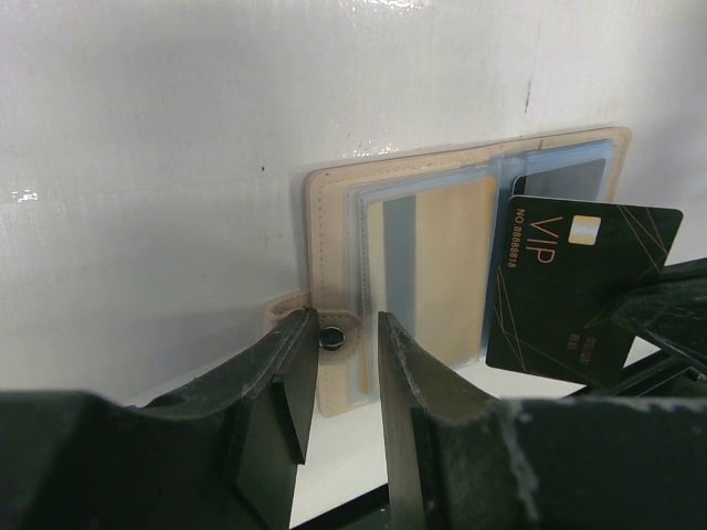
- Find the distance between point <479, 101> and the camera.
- Point <479, 101> sits about 0.15m away.
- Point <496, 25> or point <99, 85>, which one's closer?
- Pretty sure it's point <99, 85>.
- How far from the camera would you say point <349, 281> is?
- I'd estimate 0.16m.
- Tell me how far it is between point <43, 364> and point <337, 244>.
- I'd say 0.09m.
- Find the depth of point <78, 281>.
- Approximately 0.11m.
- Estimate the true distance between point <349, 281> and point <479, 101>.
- Around 0.08m.
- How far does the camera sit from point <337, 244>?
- I'd estimate 0.15m.
